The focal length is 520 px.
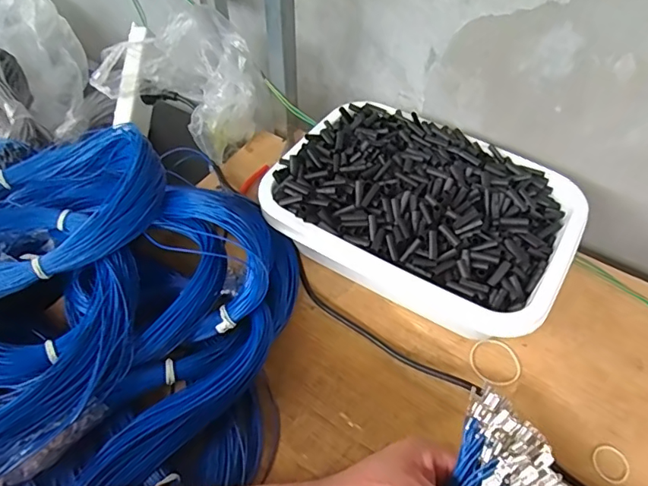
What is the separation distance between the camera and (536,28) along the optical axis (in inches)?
20.33

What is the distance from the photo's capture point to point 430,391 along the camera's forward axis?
1.548 feet

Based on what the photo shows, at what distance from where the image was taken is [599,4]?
18.62 inches

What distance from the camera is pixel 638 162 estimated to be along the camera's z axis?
53.6 cm

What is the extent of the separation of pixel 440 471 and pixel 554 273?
208 millimetres

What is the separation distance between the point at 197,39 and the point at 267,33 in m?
0.093

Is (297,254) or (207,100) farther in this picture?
(207,100)

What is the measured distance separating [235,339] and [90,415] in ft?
0.437

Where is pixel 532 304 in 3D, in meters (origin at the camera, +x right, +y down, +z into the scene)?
(0.176, 0.052, 0.434)

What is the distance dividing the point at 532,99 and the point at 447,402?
1.102 ft

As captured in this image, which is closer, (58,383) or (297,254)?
(58,383)

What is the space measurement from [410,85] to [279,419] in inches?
16.78

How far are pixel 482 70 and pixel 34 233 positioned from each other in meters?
0.510

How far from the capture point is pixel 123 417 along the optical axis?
441 mm

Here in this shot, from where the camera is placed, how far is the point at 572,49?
51.0cm

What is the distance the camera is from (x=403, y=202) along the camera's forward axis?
497mm

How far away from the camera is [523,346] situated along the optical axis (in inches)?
19.65

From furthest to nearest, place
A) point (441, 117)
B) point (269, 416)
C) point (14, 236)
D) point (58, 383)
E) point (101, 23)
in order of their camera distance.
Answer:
point (101, 23) → point (441, 117) → point (14, 236) → point (269, 416) → point (58, 383)

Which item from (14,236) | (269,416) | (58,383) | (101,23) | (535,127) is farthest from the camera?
(101,23)

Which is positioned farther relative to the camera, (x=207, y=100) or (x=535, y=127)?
(x=207, y=100)

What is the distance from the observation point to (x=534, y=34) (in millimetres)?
522

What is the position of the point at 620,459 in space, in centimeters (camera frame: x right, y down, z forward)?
(24.7, 18.1, 43.1)

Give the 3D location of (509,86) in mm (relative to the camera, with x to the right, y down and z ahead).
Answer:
(204, -173, 569)
